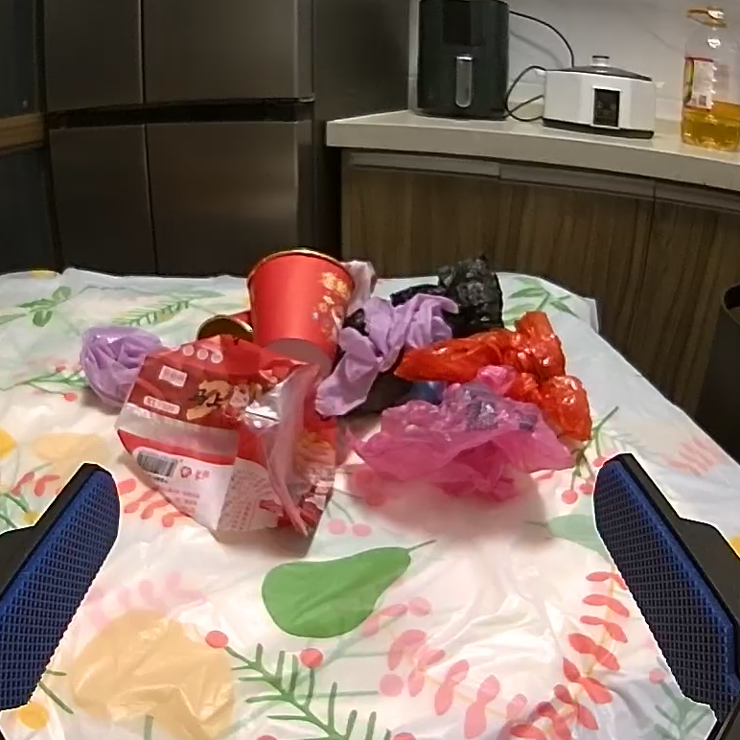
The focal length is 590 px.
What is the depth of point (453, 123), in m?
1.184
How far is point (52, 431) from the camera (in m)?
0.369
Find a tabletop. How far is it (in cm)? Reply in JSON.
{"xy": [365, 704], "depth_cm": 21.5}
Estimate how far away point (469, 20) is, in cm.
123.8
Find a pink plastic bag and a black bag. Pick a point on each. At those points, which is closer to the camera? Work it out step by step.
Pink plastic bag: at (459, 444), depth ≈ 29.4 cm
Black bag: at (467, 286), depth ≈ 46.8 cm
Depths: 29.4 < 46.8
Answer: pink plastic bag
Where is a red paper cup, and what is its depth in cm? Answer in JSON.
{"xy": [298, 293], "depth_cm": 40.0}
